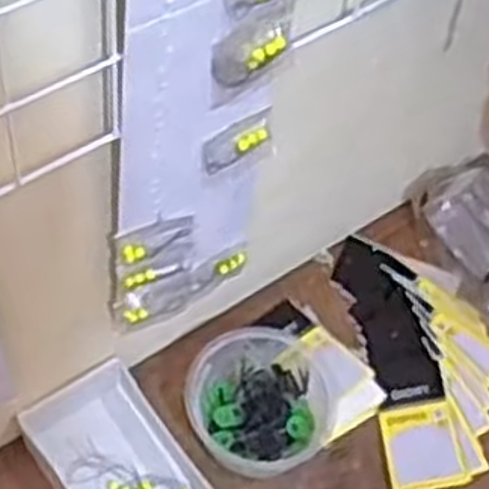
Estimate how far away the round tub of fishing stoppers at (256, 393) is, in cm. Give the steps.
Edges: (256, 326), (256, 478)
True size ~ 10.8 cm
Size in the image = 478 - 326 = 152 px
Focal length ~ 1040 px
Distance from the camera = focal length * true size / size in the image = 1040 * 10.8 / 152 = 73.9 cm
